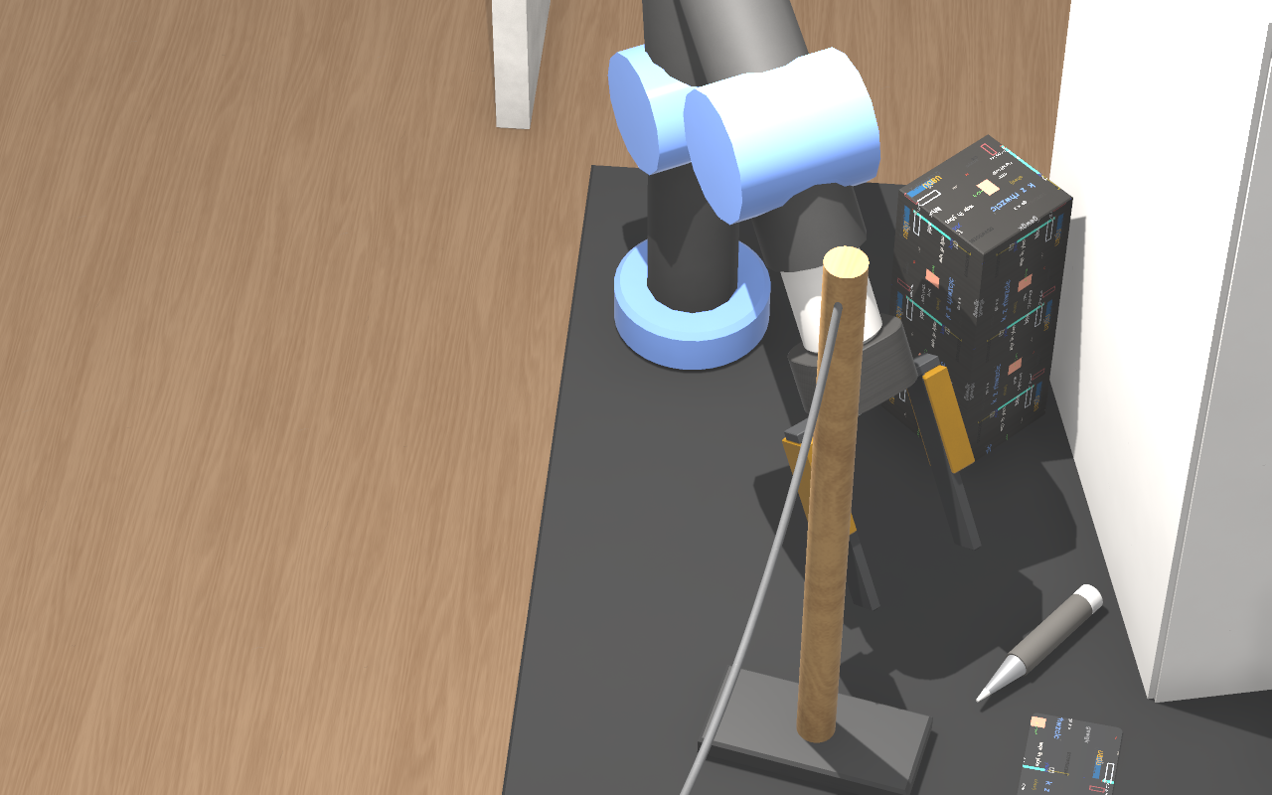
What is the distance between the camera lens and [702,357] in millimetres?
2246

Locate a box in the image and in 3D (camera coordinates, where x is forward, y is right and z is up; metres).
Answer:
(982,285), at (2.077, 0.207, 0.067)

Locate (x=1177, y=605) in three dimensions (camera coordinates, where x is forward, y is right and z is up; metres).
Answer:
(2.009, 0.313, -0.120)

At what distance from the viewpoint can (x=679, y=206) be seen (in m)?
2.178

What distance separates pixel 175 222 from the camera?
3.252 meters

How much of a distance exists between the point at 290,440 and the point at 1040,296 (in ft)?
3.568

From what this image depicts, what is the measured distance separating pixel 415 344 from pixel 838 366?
1381 millimetres

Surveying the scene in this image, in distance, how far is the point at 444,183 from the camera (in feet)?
10.787

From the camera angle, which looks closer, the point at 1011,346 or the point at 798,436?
the point at 798,436

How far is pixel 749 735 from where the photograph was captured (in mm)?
2040

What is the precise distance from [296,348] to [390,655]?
0.367 meters

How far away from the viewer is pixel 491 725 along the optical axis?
2854 mm

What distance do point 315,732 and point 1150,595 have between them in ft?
3.267

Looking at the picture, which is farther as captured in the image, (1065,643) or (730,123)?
(1065,643)

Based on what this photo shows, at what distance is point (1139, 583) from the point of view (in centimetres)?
206.8

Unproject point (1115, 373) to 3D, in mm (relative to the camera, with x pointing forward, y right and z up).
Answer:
(2072, 286, 15)

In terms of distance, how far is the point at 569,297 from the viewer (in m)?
3.186

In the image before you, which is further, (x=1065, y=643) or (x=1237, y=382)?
(x=1065, y=643)
